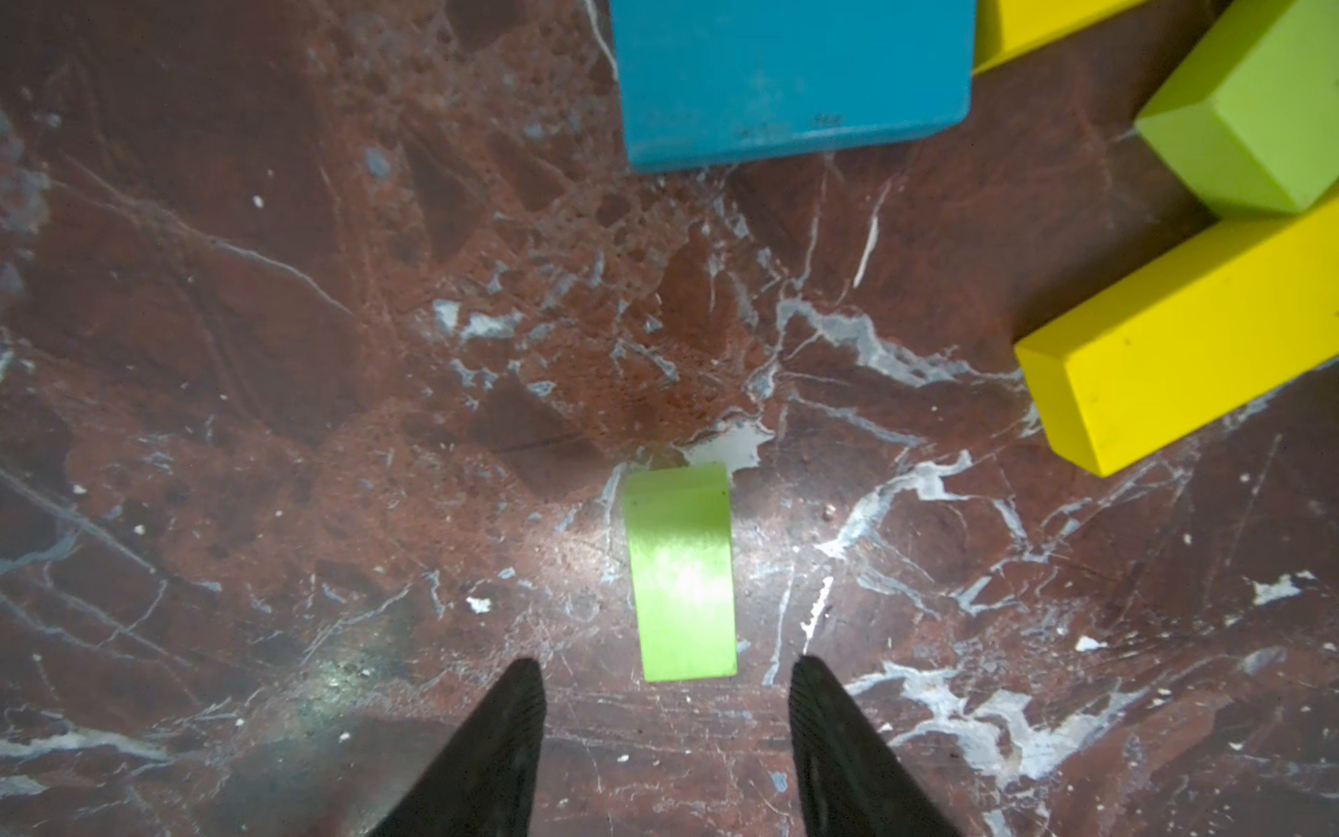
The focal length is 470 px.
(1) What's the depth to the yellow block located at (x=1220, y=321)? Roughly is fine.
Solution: About 0.09 metres
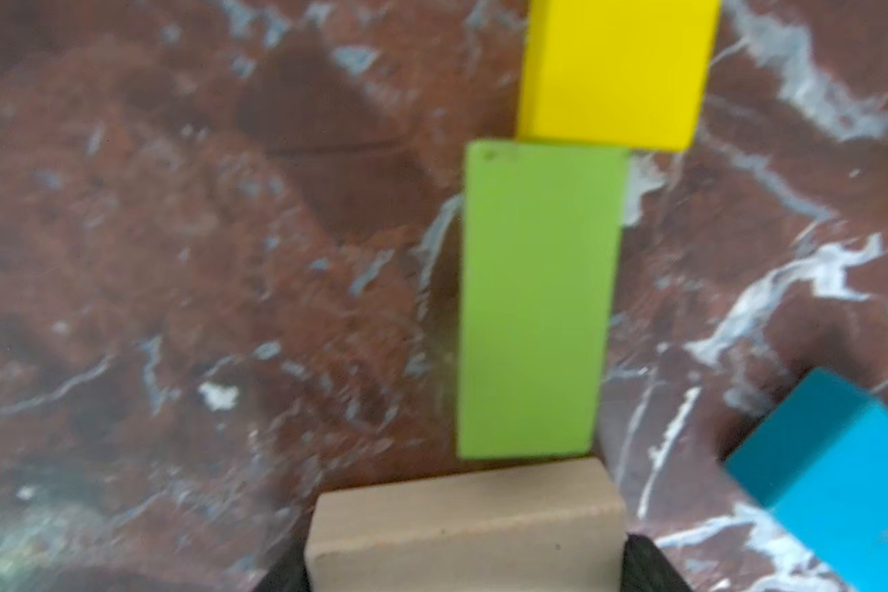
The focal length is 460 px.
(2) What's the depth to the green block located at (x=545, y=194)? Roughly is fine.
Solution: About 0.07 metres
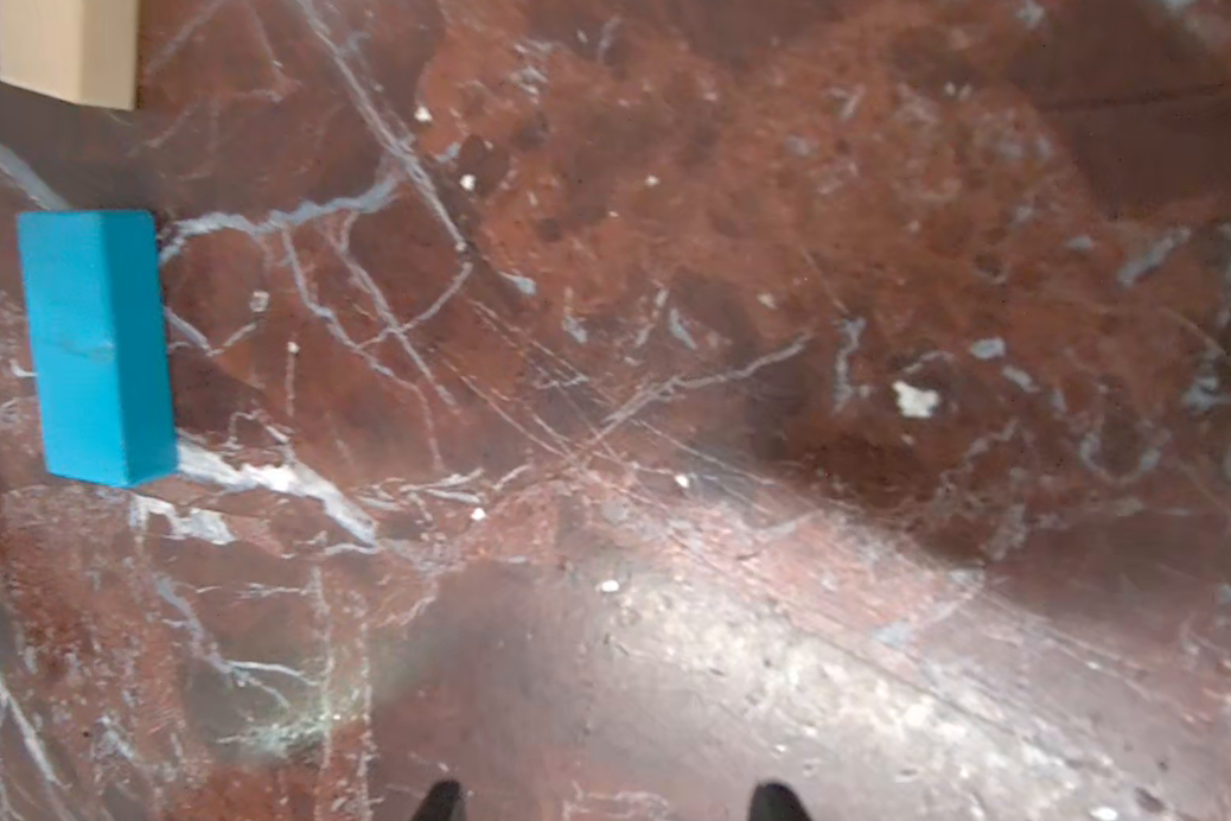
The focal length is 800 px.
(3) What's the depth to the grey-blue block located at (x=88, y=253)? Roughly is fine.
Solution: About 0.18 metres
